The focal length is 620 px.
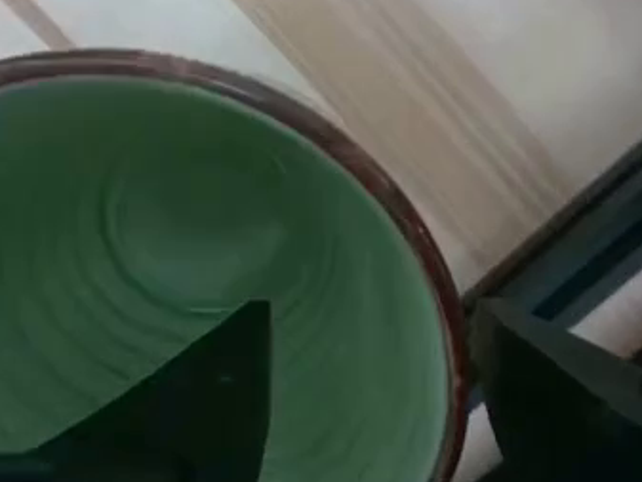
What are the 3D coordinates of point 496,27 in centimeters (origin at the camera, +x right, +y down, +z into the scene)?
(4.8, -5.8, 16.6)

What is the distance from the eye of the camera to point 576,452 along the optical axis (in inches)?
2.95

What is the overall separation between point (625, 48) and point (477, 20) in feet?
0.14

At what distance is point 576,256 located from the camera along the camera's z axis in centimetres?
15.6

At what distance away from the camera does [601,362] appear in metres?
0.08

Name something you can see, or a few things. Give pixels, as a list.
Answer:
- light green mug [115, 281]

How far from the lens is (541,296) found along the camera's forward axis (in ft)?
0.52

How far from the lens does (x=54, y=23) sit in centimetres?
16.1

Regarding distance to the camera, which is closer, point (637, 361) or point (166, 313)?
point (166, 313)

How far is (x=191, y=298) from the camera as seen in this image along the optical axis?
0.16m

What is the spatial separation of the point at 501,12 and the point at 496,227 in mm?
61

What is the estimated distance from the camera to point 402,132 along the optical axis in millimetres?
174

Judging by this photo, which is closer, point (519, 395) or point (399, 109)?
point (519, 395)

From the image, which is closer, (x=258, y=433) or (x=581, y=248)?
(x=258, y=433)

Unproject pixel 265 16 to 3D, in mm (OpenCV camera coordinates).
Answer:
(-15, -60, 163)

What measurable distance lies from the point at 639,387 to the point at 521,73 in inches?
4.67

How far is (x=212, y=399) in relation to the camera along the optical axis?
2.76 inches

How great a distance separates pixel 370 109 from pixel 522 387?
10.3 cm
